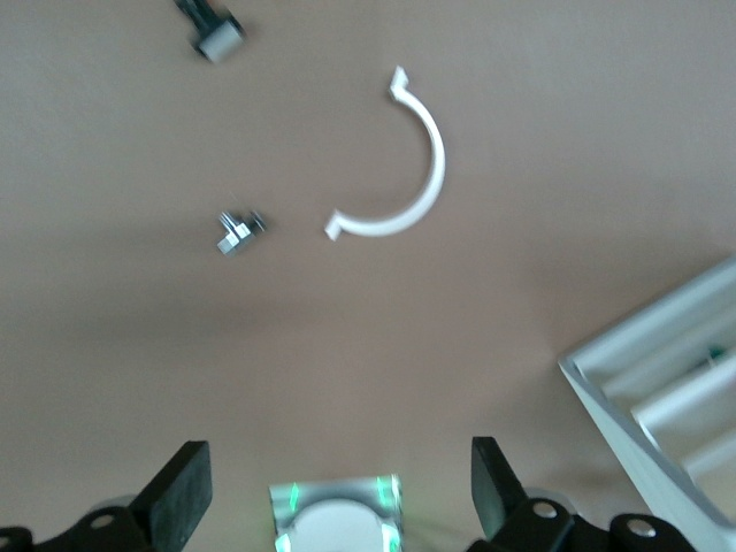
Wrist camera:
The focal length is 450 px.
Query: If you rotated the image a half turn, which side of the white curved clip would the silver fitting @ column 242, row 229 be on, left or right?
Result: Right.
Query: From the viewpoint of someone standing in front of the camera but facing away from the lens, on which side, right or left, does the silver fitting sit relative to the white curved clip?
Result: Left.
